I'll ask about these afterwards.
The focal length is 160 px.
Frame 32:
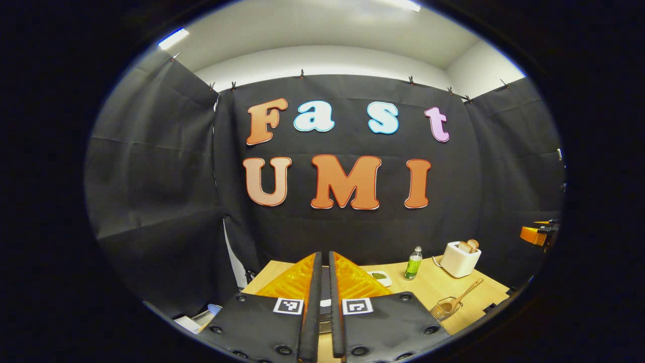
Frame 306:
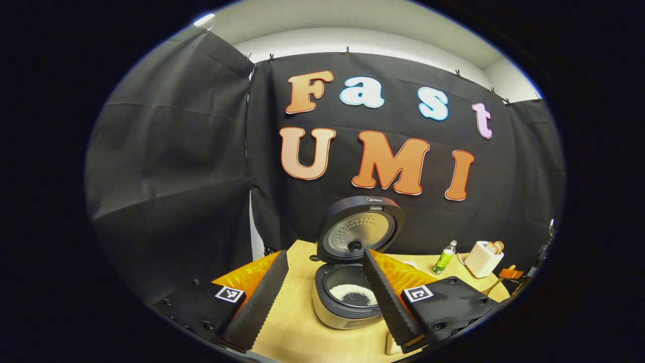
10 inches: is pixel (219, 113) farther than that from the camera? yes
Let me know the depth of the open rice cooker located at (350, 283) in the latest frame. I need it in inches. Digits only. 17.0
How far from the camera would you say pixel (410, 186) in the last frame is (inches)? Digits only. 29.3
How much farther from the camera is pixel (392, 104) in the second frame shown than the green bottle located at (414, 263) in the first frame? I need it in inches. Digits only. 5.5
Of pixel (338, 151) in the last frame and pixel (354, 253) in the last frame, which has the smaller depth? pixel (354, 253) in the last frame
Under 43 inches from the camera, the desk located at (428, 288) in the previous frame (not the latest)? yes
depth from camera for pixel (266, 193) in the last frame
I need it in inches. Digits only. 40.5
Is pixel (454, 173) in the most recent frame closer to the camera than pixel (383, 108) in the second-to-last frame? yes
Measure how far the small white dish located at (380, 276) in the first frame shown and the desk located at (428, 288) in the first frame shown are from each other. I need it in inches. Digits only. 10.7
